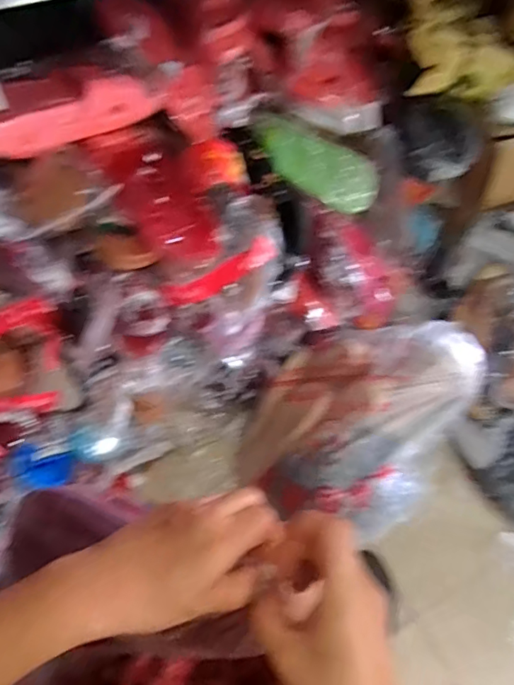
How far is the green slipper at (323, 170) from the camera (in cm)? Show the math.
Opposite edges: (251, 125), (378, 194)
True size parallel to the image plane ≈ 27.2 cm
Size in pixels = √((378 - 251)² + (194 - 125)²) = 145 px
Focal length ≈ 480 px
Distance = focal length · true size / size in pixels = 480 · 27.2 / 145 = 90.0 cm
